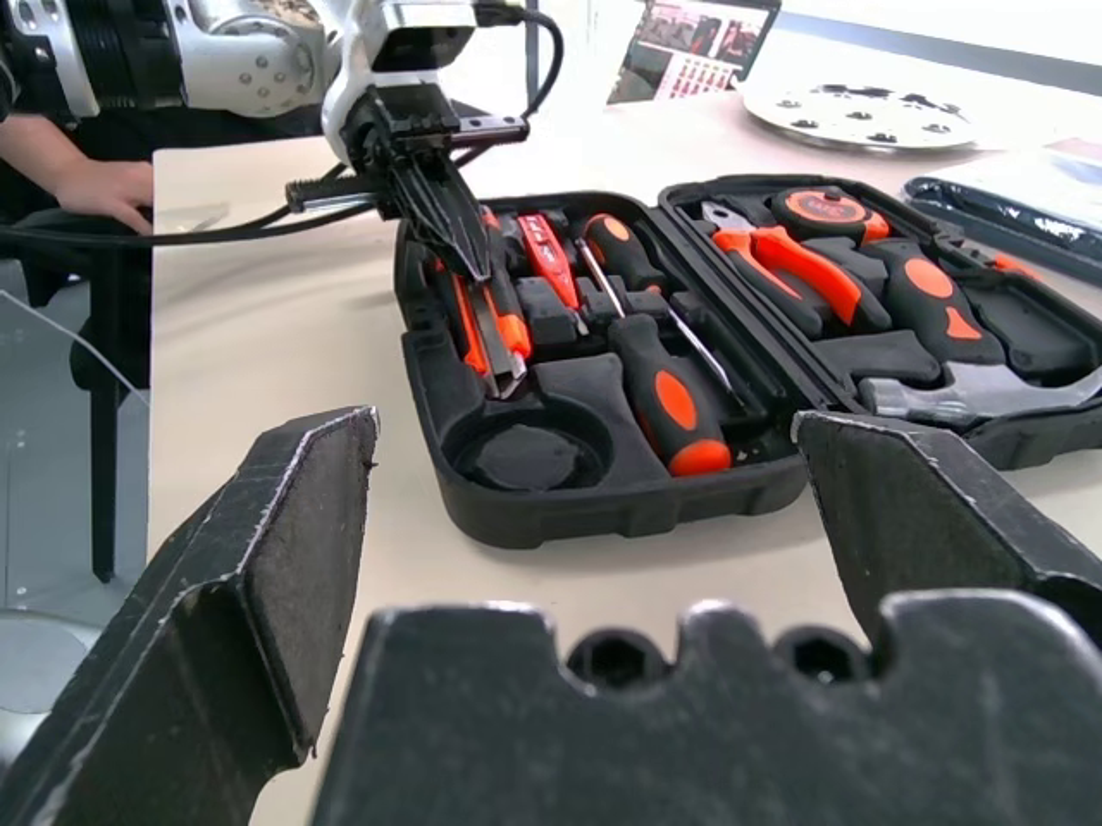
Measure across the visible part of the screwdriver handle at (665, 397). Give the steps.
True size ≈ 2.7 cm
Endpoints: (636, 415), (693, 382)
Size in pixels = √((693 − 636)² + (415 − 382)²) = 66 px
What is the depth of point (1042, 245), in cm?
41.5
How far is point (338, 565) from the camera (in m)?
0.08
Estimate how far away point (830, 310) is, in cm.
32.5
